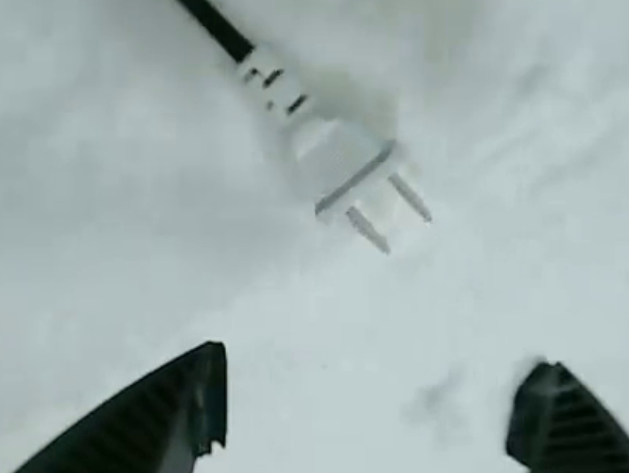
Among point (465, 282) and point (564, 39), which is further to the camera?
point (465, 282)

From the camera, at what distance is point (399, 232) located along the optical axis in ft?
0.594

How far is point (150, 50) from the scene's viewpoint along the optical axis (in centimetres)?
15.3

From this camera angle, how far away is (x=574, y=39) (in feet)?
0.549

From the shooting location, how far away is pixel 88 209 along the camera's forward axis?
0.165 m

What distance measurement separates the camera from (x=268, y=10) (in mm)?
153

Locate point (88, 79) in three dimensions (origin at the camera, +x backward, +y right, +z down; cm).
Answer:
(-15.3, -5.0, -3.5)

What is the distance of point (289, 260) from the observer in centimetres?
17.9

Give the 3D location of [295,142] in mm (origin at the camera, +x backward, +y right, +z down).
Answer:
(-167, -4, -22)

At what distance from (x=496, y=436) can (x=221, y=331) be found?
9.0 centimetres

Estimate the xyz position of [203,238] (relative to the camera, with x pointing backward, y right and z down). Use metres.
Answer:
(-0.173, -0.028, 0.001)

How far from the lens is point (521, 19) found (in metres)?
0.163

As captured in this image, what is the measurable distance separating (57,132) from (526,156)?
11.2 cm

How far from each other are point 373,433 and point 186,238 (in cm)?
8.3

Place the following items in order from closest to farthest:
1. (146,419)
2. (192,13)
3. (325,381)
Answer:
(146,419) → (192,13) → (325,381)

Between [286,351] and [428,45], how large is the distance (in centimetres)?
8.6

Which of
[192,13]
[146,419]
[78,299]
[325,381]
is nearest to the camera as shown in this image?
[146,419]

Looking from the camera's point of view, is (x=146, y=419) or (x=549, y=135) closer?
(x=146, y=419)

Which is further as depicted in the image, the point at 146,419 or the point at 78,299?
the point at 78,299

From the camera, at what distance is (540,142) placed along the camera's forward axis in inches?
6.96

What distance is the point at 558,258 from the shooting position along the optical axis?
0.628 ft
